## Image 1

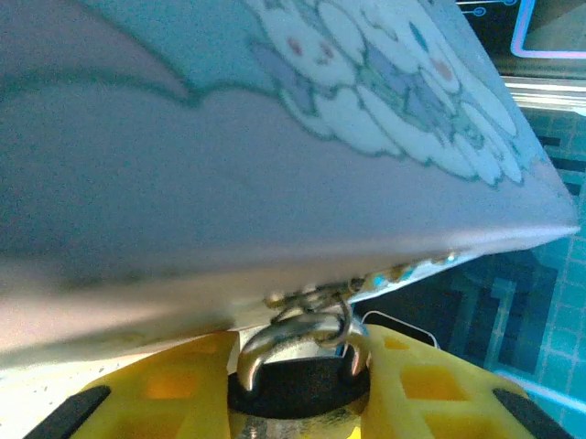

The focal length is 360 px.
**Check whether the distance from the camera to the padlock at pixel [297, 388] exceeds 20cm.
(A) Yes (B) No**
(B) No

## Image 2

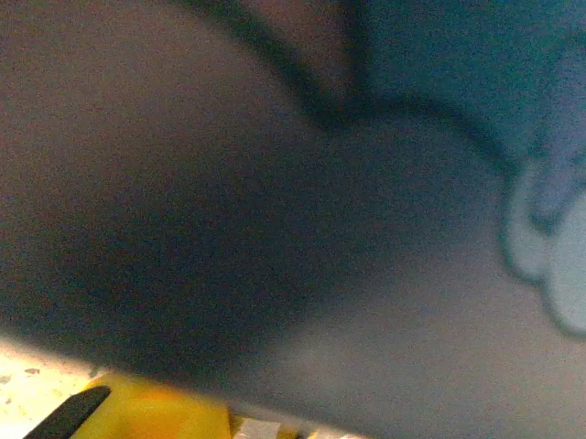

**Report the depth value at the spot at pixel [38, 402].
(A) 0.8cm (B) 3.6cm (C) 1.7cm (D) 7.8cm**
(D) 7.8cm

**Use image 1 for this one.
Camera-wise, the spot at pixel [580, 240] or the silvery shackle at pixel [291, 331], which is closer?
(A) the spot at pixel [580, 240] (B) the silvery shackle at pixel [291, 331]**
(B) the silvery shackle at pixel [291, 331]

